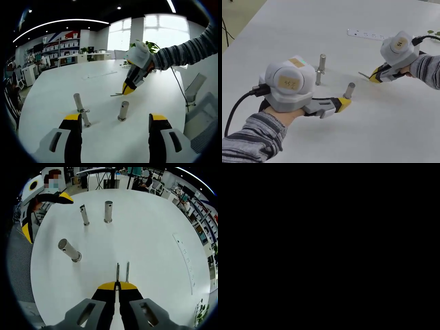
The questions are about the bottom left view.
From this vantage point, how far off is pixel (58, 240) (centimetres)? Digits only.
16.9
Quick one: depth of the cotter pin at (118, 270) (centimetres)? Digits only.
15.0
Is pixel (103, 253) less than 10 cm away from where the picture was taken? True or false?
false
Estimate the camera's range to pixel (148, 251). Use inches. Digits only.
6.9
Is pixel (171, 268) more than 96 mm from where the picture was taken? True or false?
true
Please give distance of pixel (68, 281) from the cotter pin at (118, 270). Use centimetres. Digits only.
11.7
